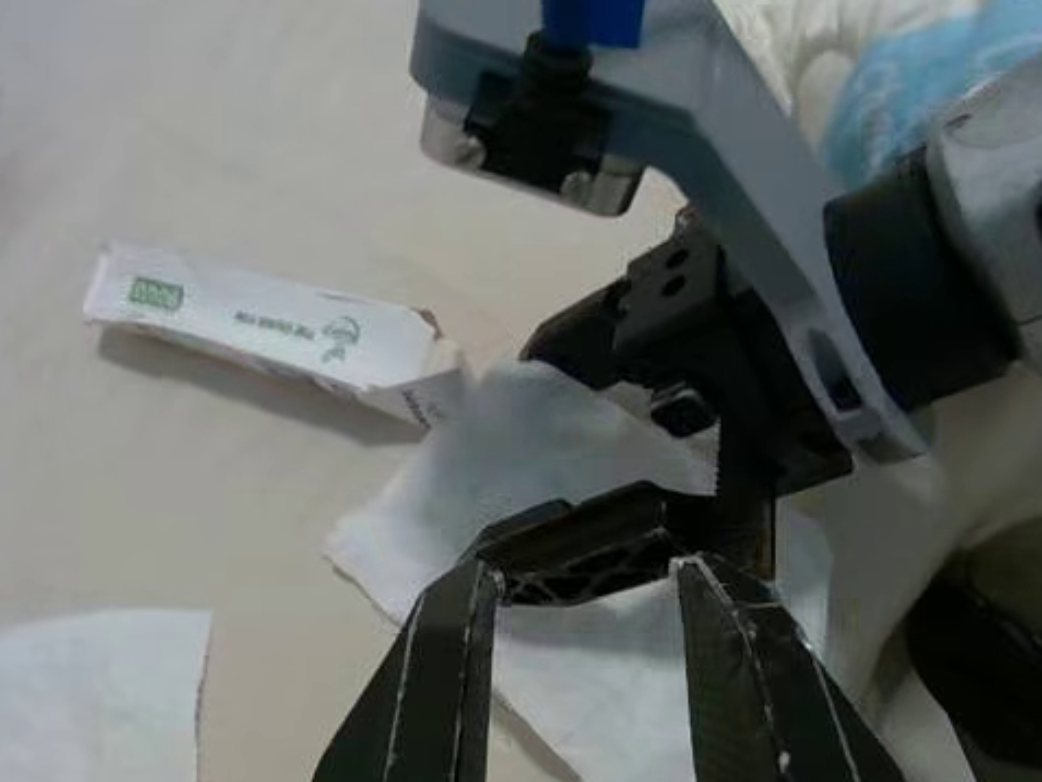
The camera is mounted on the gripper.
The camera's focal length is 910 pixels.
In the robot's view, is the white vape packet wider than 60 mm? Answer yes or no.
no

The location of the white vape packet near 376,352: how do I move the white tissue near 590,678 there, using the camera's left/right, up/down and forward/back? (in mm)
left 64 mm, up 93 mm, forward 52 mm

